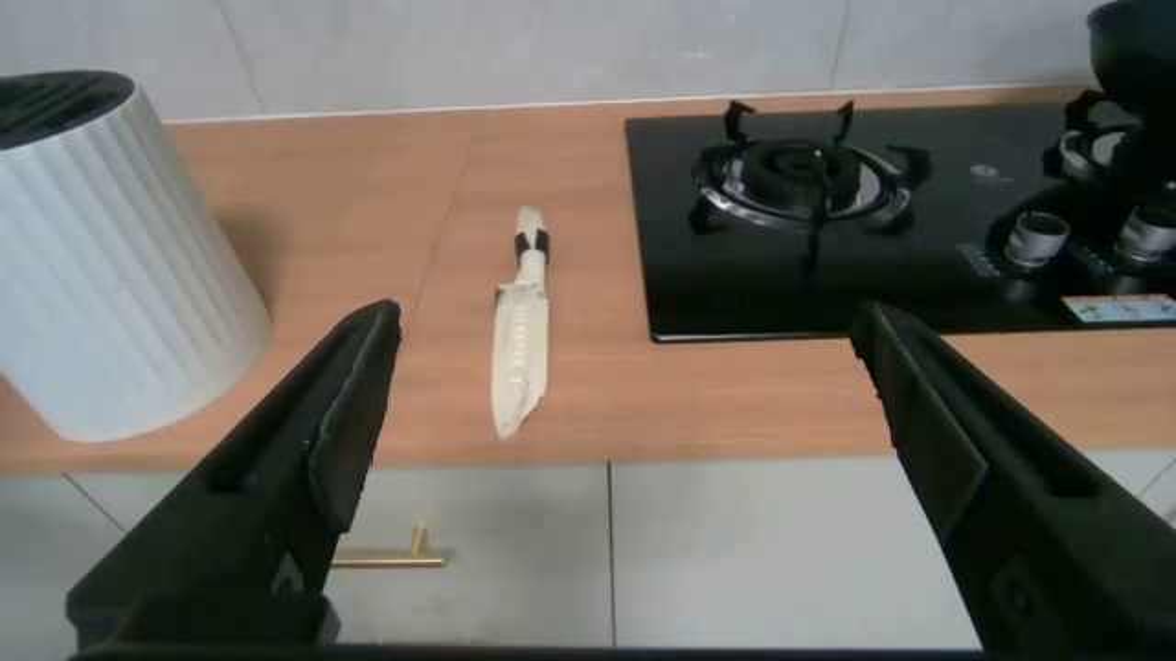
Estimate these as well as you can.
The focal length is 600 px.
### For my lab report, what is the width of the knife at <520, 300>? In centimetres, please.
I'd put it at 3.9 centimetres.

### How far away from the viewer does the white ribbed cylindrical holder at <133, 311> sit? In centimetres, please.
It's 37.6 centimetres away.

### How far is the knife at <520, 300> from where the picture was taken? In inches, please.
That's 18.5 inches.

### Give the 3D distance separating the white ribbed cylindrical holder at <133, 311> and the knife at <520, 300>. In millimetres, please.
The distance is about 253 millimetres.

